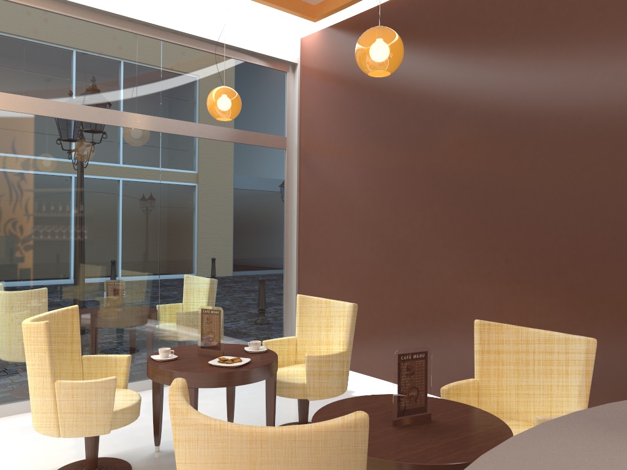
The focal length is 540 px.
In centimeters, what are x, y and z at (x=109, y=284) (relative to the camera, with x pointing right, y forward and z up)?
(-188, 499, -45)

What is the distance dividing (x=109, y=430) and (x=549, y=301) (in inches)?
120

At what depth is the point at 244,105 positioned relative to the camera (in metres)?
5.93

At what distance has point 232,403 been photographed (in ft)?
13.3

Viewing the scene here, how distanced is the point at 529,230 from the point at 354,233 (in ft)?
6.45

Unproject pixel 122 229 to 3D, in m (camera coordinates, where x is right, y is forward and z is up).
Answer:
(-1.78, 5.06, 0.05)

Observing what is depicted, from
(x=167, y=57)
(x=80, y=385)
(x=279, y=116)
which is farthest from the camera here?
(x=279, y=116)

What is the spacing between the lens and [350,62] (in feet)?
18.7

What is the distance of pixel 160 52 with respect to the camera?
5.30 m

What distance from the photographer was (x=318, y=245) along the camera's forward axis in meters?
6.06

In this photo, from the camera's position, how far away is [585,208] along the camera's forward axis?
3665 mm

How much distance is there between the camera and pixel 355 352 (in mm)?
5599

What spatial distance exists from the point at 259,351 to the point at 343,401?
47.5 inches

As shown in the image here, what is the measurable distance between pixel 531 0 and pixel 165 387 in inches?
183

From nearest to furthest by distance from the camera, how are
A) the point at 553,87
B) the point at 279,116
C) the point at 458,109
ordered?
the point at 553,87, the point at 458,109, the point at 279,116

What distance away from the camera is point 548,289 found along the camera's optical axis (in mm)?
3906

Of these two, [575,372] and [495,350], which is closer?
[575,372]

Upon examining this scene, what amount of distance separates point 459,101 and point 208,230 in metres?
2.78

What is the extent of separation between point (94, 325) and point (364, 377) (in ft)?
8.83

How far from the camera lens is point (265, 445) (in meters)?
1.46

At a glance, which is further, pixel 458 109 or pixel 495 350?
pixel 458 109

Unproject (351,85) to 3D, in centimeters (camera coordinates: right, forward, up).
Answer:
(39, 567, 156)

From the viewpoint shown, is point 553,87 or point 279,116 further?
point 279,116
